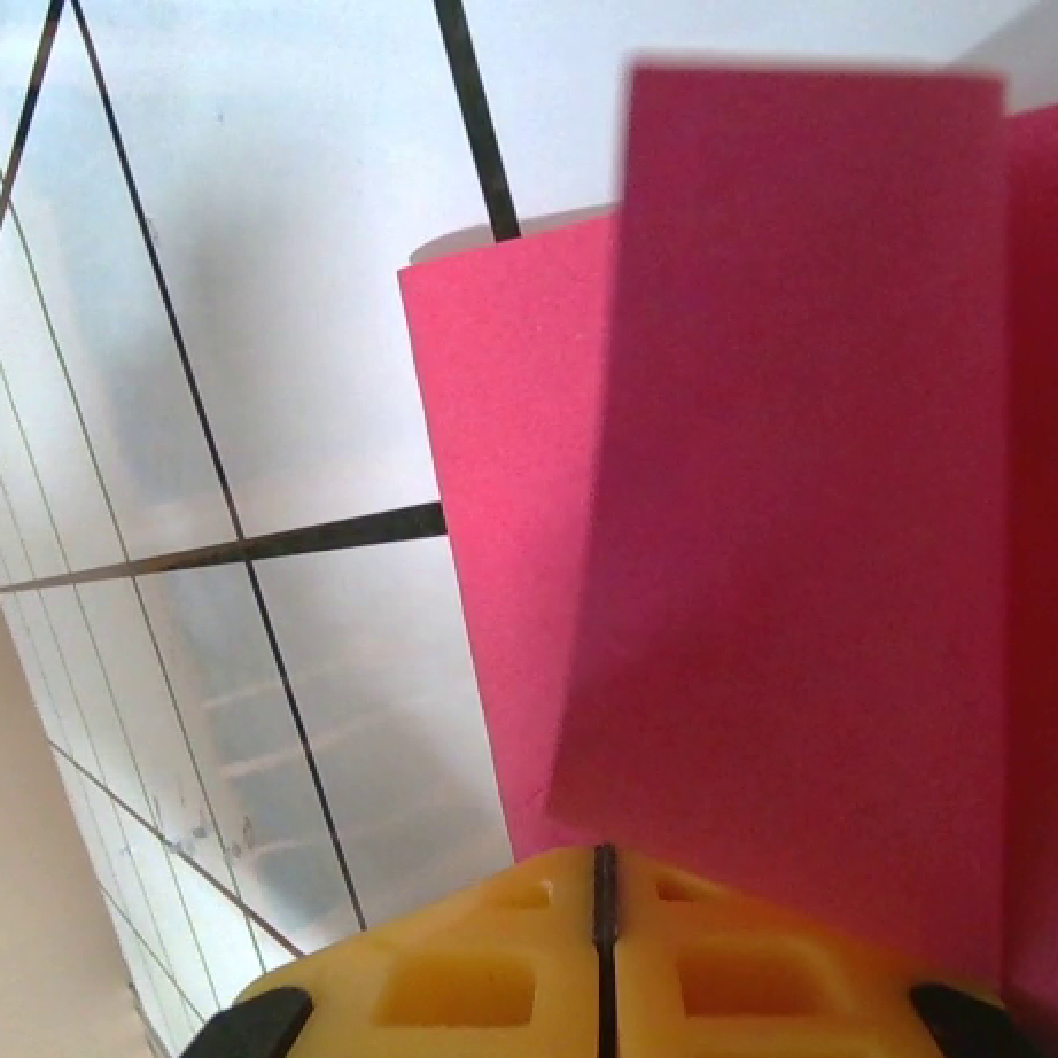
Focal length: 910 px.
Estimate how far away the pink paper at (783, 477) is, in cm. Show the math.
Physical size ≈ 6.2 cm
Edge pixels: (775, 896), (791, 72)
Size in pixels = √((791 - 775)² + (896 - 72)²) = 824 px
Depth = focal length · physical size / size in pixels = 910 · 6.2 / 824 = 6.8 cm
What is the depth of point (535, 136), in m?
0.07
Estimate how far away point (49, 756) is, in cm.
59.8
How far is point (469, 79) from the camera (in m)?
0.08
